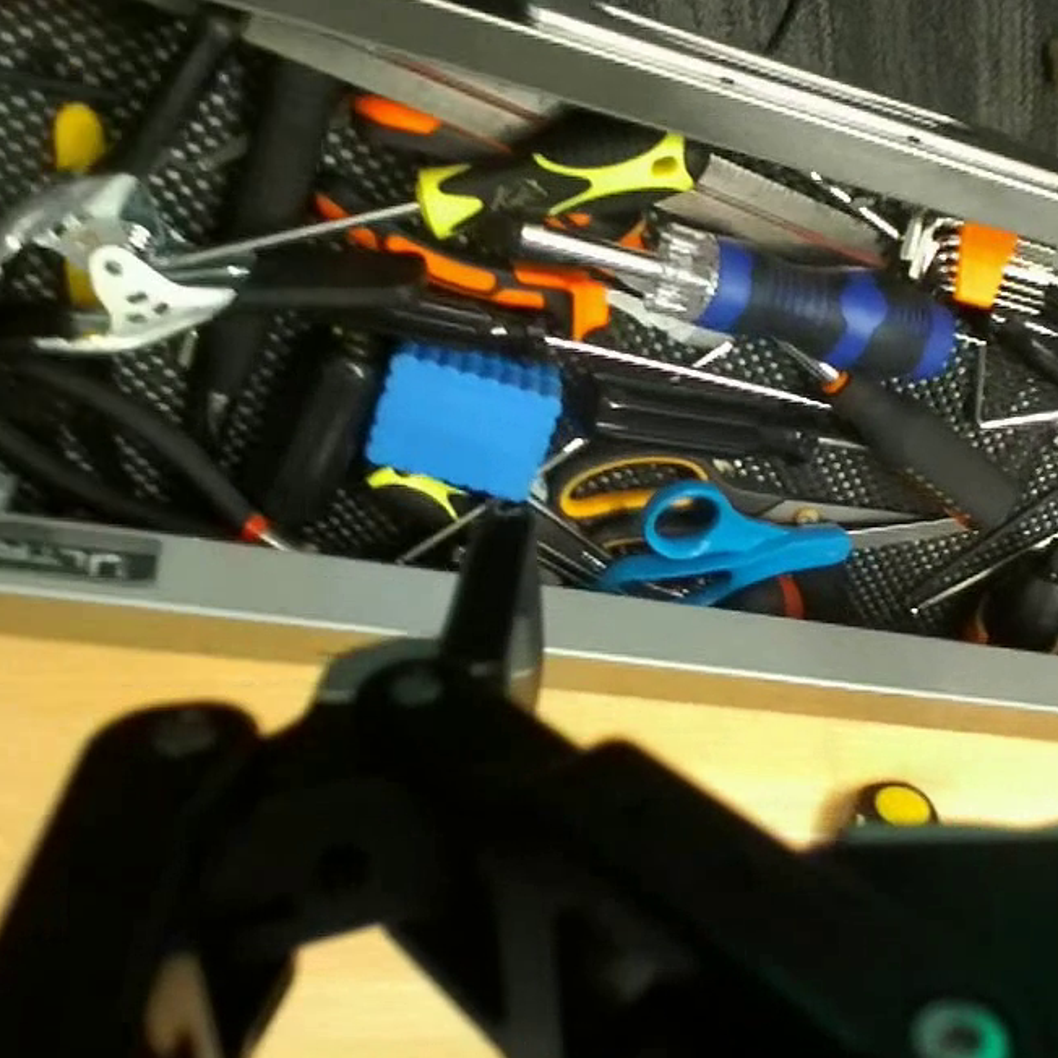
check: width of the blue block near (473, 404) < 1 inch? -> nope
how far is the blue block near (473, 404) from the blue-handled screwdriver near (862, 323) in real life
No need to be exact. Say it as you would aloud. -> six inches
